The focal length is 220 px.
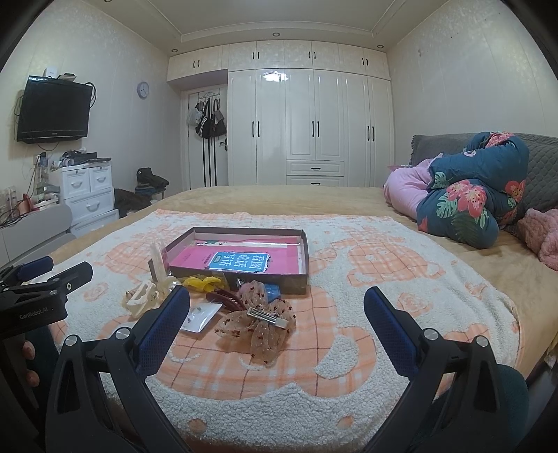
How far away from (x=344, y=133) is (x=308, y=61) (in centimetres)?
121.2

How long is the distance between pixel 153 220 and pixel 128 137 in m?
1.990

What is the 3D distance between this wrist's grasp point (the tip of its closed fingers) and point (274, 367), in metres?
0.132

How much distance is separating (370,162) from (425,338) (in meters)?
3.125

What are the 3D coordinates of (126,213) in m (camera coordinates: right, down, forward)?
(-1.326, -0.138, 1.548)

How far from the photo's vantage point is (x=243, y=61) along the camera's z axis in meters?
2.334

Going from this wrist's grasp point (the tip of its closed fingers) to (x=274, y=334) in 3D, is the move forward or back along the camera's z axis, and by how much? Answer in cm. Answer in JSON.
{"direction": "forward", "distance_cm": 9.0}

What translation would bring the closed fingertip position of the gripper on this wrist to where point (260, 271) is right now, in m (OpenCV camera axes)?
(-0.033, 0.047, 0.292)

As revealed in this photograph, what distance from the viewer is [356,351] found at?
21.3 cm

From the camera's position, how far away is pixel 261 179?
9.464 feet

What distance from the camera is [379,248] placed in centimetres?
50.5

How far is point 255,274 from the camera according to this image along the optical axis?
342 mm

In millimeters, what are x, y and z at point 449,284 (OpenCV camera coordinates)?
(343, 109, 314)

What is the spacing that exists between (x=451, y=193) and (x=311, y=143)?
2.419m

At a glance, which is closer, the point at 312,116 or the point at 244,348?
the point at 244,348

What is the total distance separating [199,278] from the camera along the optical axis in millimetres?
332

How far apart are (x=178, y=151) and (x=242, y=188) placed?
2308mm

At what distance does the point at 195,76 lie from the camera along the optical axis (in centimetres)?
245.2

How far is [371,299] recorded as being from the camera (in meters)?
0.098

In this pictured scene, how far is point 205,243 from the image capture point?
1.825 ft

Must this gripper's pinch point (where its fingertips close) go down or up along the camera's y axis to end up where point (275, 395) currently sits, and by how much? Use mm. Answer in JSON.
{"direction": "down", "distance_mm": 127}

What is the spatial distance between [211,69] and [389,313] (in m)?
3.439

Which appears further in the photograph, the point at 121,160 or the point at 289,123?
the point at 289,123

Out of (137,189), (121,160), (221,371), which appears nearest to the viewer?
(221,371)

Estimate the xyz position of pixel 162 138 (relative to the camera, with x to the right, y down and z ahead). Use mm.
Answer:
(-1702, -1357, 2660)

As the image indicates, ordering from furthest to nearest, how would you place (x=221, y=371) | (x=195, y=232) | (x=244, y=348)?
(x=195, y=232), (x=244, y=348), (x=221, y=371)

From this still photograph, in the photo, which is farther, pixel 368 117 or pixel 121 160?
pixel 368 117
